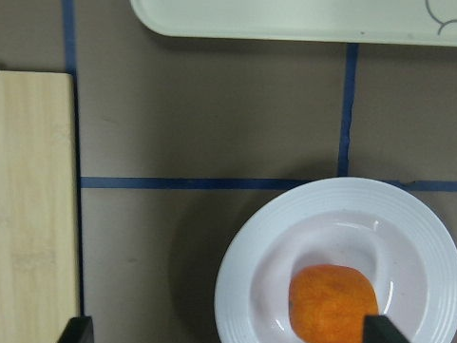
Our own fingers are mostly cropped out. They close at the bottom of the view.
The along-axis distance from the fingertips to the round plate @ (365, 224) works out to 0.241 m.
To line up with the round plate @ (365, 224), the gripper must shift right.
